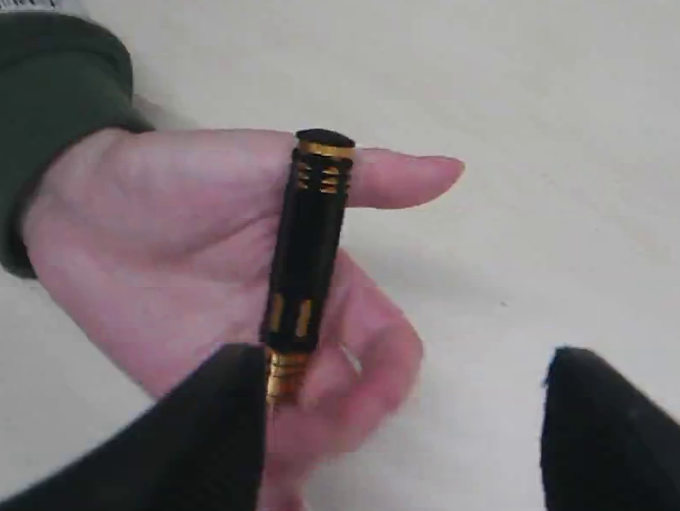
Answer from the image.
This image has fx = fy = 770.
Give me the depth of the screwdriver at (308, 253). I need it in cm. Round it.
21 cm or so.
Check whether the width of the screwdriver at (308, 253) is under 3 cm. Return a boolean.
true
